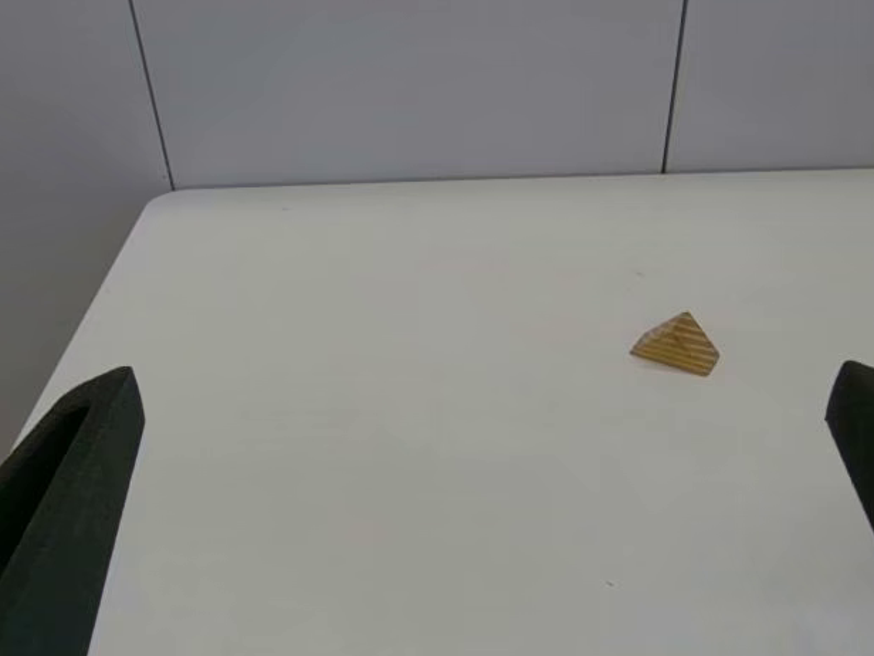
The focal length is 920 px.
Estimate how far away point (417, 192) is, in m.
0.714
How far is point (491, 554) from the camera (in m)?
0.429
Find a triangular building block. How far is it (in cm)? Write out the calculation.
Location: (677, 344)
Opposite edges: (646, 331), (718, 352)
Apparent size = sqrt((718 - 646)^2 + (352 - 331)^2) = 75 px
Actual size: about 4.4 cm
Depth = focal length * actual size / apparent size = 920 * 4.4 / 75 = 54.0 cm
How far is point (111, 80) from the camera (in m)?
0.673
